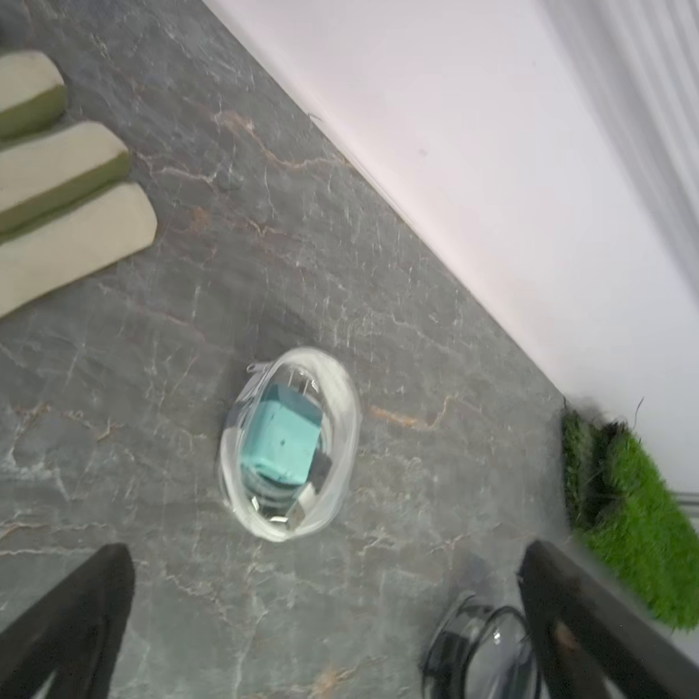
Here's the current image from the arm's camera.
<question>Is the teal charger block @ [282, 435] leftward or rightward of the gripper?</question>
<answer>Left</answer>
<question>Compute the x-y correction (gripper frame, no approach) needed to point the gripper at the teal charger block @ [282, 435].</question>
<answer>Left: 19 mm; down: 56 mm</answer>
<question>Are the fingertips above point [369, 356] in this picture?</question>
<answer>No</answer>
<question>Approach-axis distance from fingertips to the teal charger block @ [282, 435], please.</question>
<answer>About 116 mm</answer>
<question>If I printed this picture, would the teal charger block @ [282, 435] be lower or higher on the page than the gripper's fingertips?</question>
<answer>Higher</answer>
